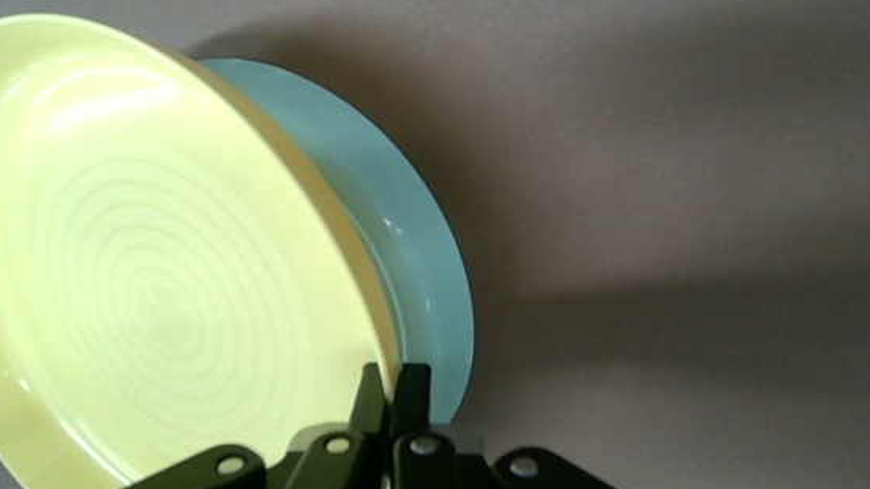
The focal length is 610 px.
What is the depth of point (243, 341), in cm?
18.5
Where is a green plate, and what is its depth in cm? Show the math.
Pixel: (422, 257)
Endpoints: (277, 67), (471, 368)
Span in the image = √((471 − 277)² + (368 − 67)²) = 358 px
Real span ≈ 11.7 cm
Distance from the camera = focal length × real span ÷ span in the image = 610 × 11.7 ÷ 358 = 19.9 cm
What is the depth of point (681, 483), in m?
0.193
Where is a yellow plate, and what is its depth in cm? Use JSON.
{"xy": [138, 273], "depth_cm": 19.5}
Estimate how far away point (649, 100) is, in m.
0.164
